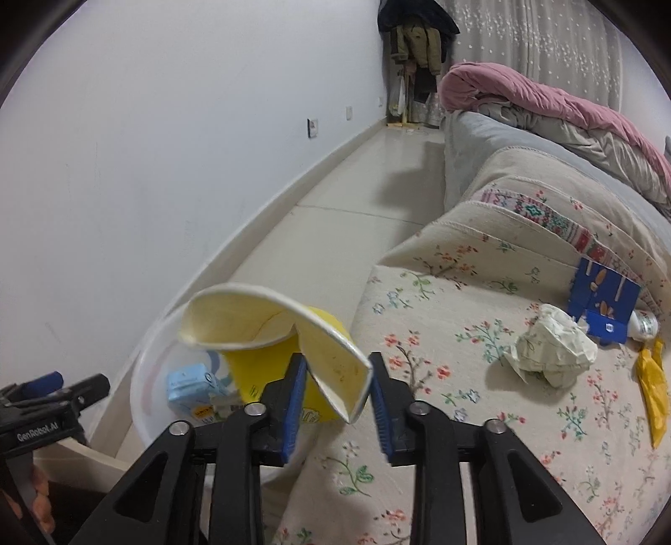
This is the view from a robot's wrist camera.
**Question:** Looking at this photo, what's the depth of the point at 373,213? A rough figure will do.
**Answer:** 913 millimeters.

**Question:** Compute the depth difference, the point at 353,78 minus the point at 262,299. A rough figure will do.
**Answer:** 1025 millimeters.

**Question:** Please give distance of the point at 145,286 from the point at 353,78. A rough figure will do.
**Answer:** 1562 millimeters.

